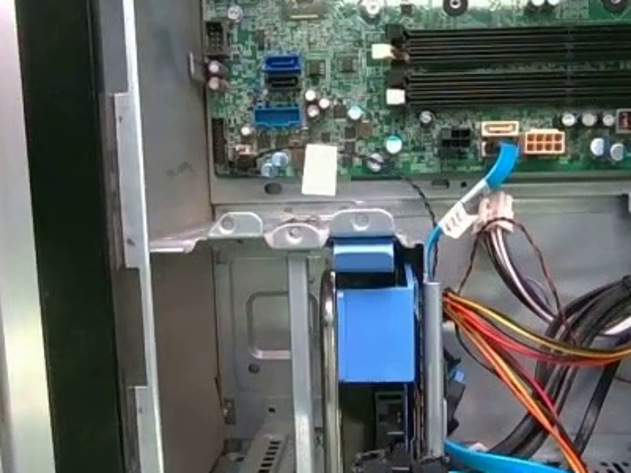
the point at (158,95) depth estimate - 24.7 cm
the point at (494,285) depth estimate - 31.1 cm
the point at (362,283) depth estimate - 17.0 cm
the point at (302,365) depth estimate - 17.7 cm
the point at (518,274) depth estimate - 28.6 cm
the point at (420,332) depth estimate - 17.9 cm
